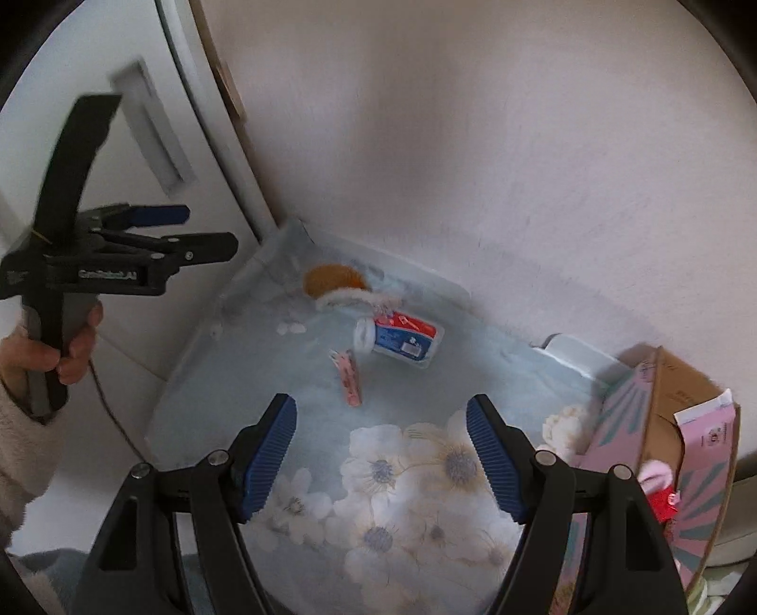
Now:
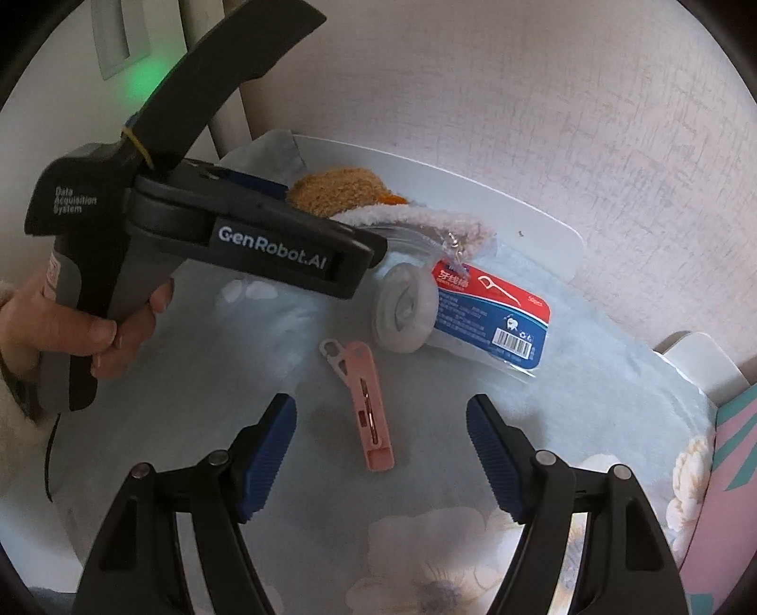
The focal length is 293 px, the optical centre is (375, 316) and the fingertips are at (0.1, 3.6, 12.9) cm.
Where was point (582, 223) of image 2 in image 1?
[464, 278]
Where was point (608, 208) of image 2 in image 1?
[475, 269]
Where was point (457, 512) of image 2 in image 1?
[389, 426]
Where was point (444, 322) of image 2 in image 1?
[380, 341]
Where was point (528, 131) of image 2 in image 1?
[425, 230]
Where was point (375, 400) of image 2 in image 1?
[353, 377]
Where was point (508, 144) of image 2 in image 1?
[417, 238]
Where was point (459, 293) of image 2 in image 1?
[388, 327]
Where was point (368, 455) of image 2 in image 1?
[348, 399]
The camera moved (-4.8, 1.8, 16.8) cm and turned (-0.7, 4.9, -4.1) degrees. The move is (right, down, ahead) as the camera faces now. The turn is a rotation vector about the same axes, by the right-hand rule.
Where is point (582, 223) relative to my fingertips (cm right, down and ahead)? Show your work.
Match in image 1: (464, 278)
Lens distortion: too large to triangulate
Estimated depth ≈ 20.4 cm
Right of the camera ≈ 18.6 cm
Down from the camera ≈ -8.3 cm
From the fingertips = (right, down, depth) - fingertips = (18.6, -8.3, 20.4) - (0.1, 3.6, 12.9) = (18.5, -11.9, 7.5) cm
Between the fingers? no
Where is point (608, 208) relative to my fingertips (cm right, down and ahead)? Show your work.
Match in image 1: (475, 269)
Lens distortion: too large to triangulate
Estimated depth ≈ 17.5 cm
Right of the camera ≈ 19.7 cm
Down from the camera ≈ -9.0 cm
From the fingertips = (right, down, depth) - fingertips = (19.7, -9.0, 17.5) - (0.1, 3.6, 12.9) = (19.6, -12.6, 4.6) cm
Between the fingers? no
